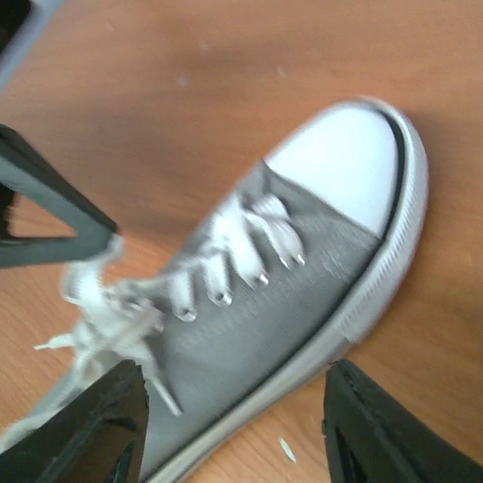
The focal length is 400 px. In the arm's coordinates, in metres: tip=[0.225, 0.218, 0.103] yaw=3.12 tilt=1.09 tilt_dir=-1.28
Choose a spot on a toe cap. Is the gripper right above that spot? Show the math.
Toe cap: pixel (340, 156)
Going straight down, the gripper lands at: (345, 424)
Error right in the picture ~ 0.025 m
Error up in the picture ~ 0.098 m
Picture right, in the arm's axes = (cos(yaw), sin(yaw)) = (cos(3.12), sin(3.12)) = (-1.000, 0.022)
Picture up, in the arm's axes = (-sin(yaw), cos(yaw)) = (-0.022, -1.000)
Move = error right * picture right + error up * picture up = 0.025 * (-1.000, 0.022) + 0.098 * (-0.022, -1.000) = (-0.027, -0.097) m
New position = tip + move = (0.225, 0.218) + (-0.027, -0.097) = (0.198, 0.121) m
Distance to move = sqrt((-0.027)**2 + (-0.097)**2) = 0.101 m
Lined up (within 0.02 m)? 0.101 >= 0.02, so no
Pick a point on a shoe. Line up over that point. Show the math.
Shoe: pixel (288, 274)
Going straight down, the gripper lands at: (345, 424)
Error right in the picture ~ -0.004 m
Error up in the picture ~ 0.051 m
Picture right, in the arm's axes = (cos(yaw), sin(yaw)) = (cos(3.12), sin(3.12)) = (-1.000, 0.022)
Picture up, in the arm's axes = (-sin(yaw), cos(yaw)) = (-0.022, -1.000)
Move = error right * picture right + error up * picture up = -0.004 * (-1.000, 0.022) + 0.051 * (-0.022, -1.000) = (0.003, -0.051) m
New position = tip + move = (0.225, 0.218) + (0.003, -0.051) = (0.228, 0.167) m
Distance to move = sqrt(0.003**2 + (-0.051)**2) = 0.051 m
Lined up before moving (within 0.02 m)? 0.051 >= 0.02, so no
